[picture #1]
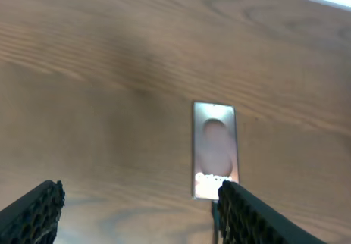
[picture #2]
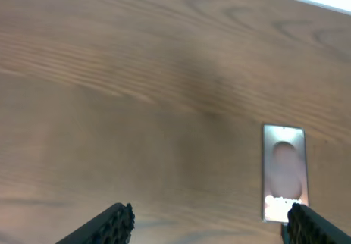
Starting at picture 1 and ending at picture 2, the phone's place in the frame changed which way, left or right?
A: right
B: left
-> A
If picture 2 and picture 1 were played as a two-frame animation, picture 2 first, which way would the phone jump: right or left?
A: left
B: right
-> A
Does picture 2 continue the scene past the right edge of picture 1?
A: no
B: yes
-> A
